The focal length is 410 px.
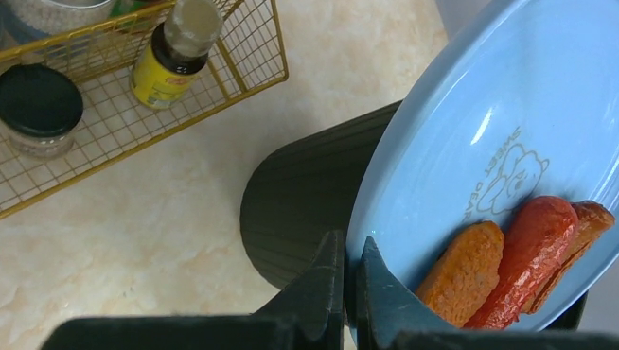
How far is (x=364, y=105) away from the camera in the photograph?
55.2 cm

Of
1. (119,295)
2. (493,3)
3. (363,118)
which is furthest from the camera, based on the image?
(119,295)

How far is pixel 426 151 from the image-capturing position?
135 millimetres

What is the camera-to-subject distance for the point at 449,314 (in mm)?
166

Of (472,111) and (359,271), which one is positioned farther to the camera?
(472,111)

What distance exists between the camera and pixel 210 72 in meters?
0.442

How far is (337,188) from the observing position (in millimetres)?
288

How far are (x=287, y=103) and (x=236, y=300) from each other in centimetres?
23.0

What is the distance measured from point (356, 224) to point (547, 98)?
101 mm

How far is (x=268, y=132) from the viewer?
47.4 centimetres

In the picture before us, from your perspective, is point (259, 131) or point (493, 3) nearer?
point (493, 3)

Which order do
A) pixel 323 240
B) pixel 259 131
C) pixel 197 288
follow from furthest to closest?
pixel 259 131 → pixel 197 288 → pixel 323 240

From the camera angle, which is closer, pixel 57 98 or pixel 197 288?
pixel 57 98

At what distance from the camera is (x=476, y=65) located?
4.95 inches

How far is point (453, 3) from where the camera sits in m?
0.653

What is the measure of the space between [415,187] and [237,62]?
360mm

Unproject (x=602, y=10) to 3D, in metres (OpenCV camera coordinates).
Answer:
(0.104, -0.058, 0.136)

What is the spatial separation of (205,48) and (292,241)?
0.526 ft

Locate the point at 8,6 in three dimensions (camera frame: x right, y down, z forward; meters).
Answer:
(-0.161, -0.091, 0.239)

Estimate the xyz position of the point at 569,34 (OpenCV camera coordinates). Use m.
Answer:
(0.092, -0.050, 0.138)

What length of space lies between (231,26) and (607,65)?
0.382 metres

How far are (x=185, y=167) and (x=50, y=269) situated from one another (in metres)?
0.142

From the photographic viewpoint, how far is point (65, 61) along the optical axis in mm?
282
